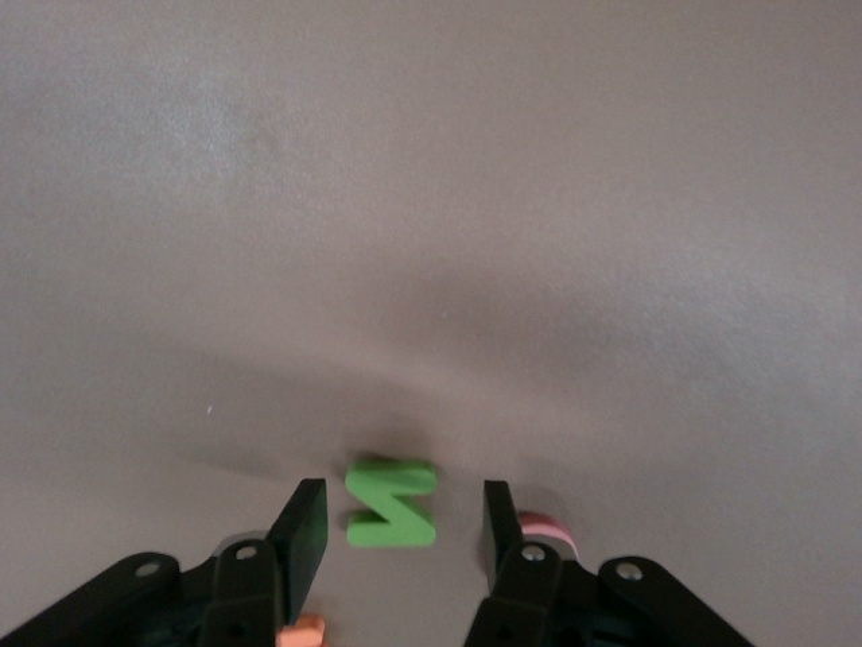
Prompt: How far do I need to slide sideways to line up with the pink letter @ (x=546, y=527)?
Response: 5.0cm right

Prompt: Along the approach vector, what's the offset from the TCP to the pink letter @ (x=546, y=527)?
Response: Approximately 2.4cm

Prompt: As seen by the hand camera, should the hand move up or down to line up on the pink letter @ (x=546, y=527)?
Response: Down

